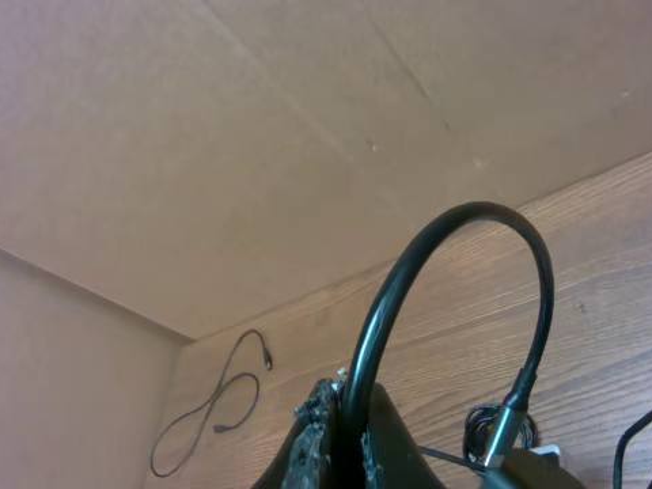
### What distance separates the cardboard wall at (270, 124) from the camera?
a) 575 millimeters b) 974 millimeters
a

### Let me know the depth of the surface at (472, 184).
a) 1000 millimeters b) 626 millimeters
b

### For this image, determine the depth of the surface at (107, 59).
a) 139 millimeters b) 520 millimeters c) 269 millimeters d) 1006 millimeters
b

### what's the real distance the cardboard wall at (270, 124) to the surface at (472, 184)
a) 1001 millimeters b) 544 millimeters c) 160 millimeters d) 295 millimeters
d

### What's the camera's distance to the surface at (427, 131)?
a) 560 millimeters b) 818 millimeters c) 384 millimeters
a

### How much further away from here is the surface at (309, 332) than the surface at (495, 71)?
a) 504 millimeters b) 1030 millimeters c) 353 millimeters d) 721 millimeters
c

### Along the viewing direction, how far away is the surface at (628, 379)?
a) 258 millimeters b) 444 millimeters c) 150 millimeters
b

